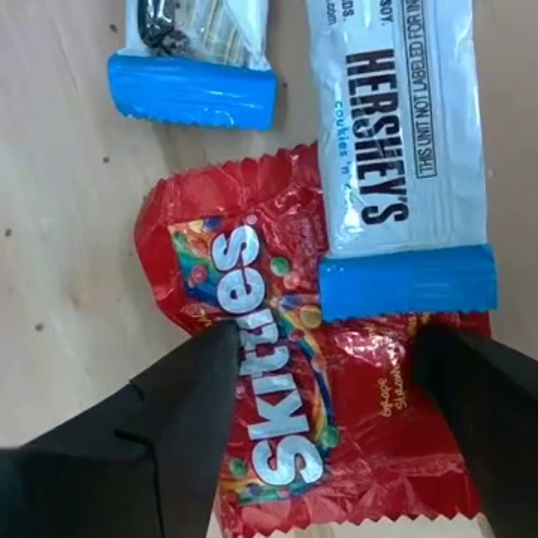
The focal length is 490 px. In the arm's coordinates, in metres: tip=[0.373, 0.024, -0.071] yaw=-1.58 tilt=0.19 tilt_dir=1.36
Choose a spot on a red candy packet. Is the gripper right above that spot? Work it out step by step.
Red candy packet: pixel (341, 456)
Where the gripper would land: (350, 347)
Offset right in the image ~ -0.001 m
Offset up in the image ~ -0.022 m
Image right, in the arm's axes = (cos(yaw), sin(yaw)) = (cos(-1.58), sin(-1.58)) = (-0.009, -1.000)
Image up, in the arm's axes = (-sin(yaw), cos(yaw)) = (1.000, -0.009)
Move = offset right * image right + offset up * image up = -0.001 * (-0.009, -1.000) + (-0.022) * (1.000, -0.009) = (-0.022, 0.001) m
New position = tip + move = (0.373, 0.024) + (-0.022, 0.001) = (0.351, 0.025) m
Distance to move = sqrt((-0.022)**2 + 0.001**2) = 0.022 m
Lined up (within 0.02 m)? 0.022 >= 0.02, so no
